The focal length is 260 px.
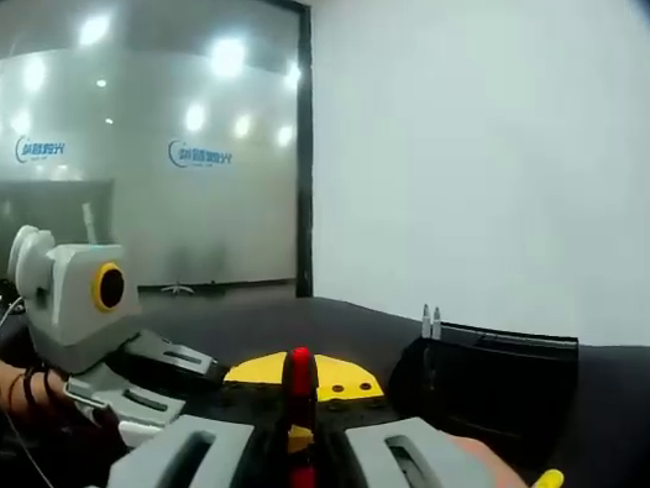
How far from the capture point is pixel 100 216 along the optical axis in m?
0.609

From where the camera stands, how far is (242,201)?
0.920 meters

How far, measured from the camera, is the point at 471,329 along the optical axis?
1.033ft

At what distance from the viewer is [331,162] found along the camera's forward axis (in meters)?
0.957

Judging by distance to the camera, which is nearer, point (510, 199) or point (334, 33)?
point (510, 199)

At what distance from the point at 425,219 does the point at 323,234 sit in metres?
0.443

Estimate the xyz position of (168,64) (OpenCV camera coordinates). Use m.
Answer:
(-0.583, -0.685, 0.688)

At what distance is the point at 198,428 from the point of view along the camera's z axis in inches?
1.90

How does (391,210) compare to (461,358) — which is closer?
(461,358)

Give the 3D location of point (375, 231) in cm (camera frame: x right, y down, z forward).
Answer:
(15.6, -3.8, 80.3)

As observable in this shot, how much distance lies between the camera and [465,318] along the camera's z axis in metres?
0.565

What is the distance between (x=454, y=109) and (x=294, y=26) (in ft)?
3.412

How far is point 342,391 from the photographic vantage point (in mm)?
77

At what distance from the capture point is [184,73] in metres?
0.734

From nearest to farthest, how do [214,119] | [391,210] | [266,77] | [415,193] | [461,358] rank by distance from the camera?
[461,358] → [415,193] → [391,210] → [214,119] → [266,77]

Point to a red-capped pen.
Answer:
(300, 399)

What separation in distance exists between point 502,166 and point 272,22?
1227mm

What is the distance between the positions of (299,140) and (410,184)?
1.880ft
